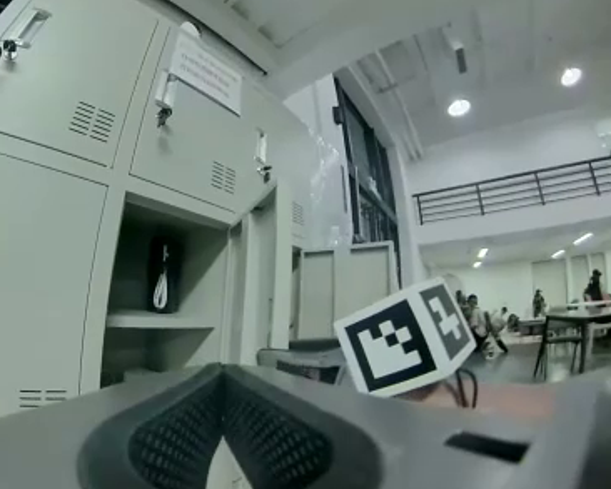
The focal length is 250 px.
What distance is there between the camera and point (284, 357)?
0.242 meters

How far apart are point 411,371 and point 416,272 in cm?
604.1

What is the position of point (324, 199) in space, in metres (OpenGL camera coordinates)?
(0.084, 0.189, -1.091)

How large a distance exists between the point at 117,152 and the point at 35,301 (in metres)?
0.266

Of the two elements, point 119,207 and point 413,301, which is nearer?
point 413,301

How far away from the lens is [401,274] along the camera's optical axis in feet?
18.124

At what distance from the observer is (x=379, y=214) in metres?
4.614

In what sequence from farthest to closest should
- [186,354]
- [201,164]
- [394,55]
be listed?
[394,55] > [186,354] > [201,164]

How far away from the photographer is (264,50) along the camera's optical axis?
1.432 meters

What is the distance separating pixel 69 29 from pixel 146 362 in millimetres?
905

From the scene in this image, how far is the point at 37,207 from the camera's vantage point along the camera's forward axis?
209 mm

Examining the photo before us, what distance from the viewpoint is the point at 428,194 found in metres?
6.433

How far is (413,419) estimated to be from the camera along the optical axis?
0.069 meters

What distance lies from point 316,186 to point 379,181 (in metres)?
4.462

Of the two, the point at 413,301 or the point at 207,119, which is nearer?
the point at 413,301

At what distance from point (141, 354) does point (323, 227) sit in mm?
815

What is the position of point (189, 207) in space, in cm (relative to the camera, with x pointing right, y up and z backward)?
(-21.4, 7.1, -43.5)

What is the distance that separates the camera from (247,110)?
63.1 cm

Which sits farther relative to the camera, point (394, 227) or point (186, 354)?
point (394, 227)

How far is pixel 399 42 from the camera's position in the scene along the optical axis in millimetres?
3977

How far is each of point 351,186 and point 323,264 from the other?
116.83 inches

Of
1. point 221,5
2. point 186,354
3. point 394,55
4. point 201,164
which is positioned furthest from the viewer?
point 394,55

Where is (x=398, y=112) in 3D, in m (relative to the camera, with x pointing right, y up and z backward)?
(2.141, 2.803, -5.344)
